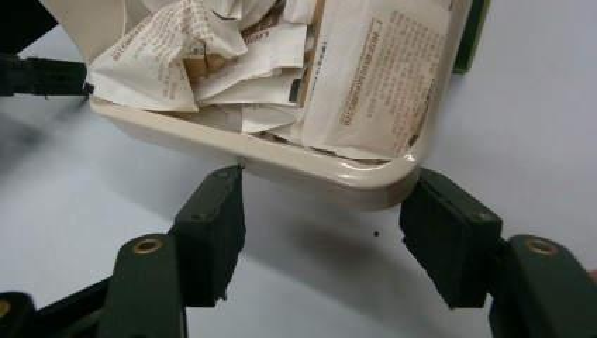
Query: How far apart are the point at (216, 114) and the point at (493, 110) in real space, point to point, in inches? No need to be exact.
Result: 5 in
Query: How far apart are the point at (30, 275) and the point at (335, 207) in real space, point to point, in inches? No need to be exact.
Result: 6 in
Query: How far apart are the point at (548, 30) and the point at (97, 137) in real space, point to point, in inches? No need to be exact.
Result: 11 in
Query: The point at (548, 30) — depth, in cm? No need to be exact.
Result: 16 cm
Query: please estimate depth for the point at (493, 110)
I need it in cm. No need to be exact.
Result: 14 cm
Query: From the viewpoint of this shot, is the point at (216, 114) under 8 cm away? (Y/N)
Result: N
